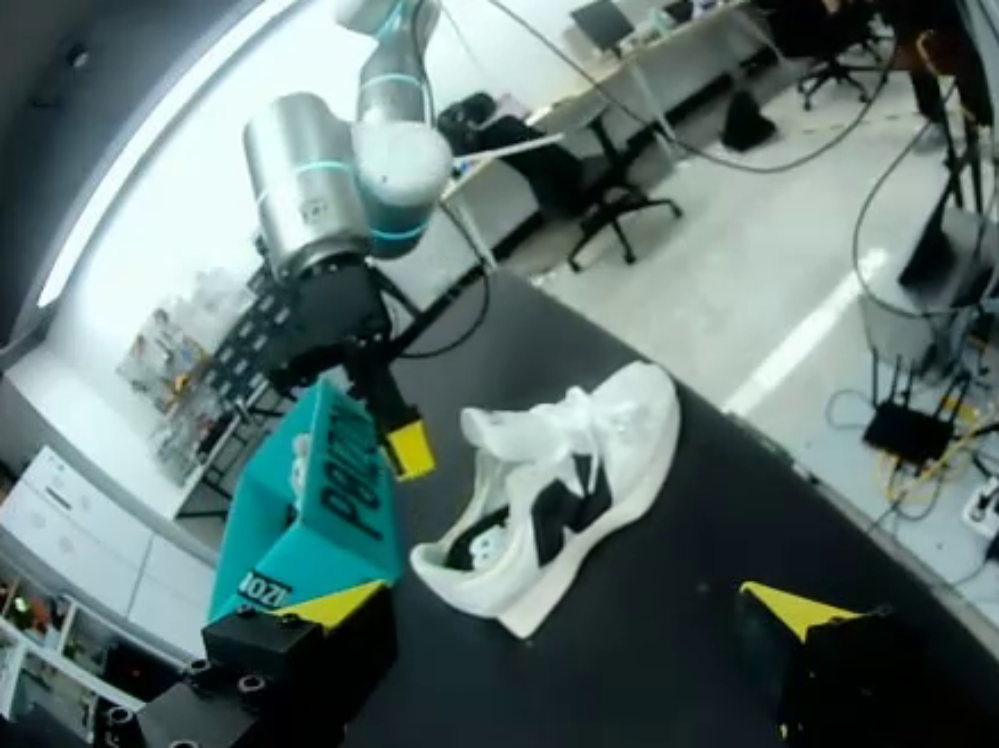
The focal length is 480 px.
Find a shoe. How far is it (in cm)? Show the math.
Location: (569, 473)
Edge pixels: (474, 411), (605, 534)
Apparent span = √((605 - 474)² + (534 - 411)²) = 180 px
Actual span ≈ 15.1 cm
Distance from the camera = focal length × actual span / apparent span = 480 × 15.1 / 180 = 40.3 cm
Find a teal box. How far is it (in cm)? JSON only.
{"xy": [288, 553], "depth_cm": 47.6}
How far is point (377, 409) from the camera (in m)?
0.356
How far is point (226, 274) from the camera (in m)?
2.391
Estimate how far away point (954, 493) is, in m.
0.738
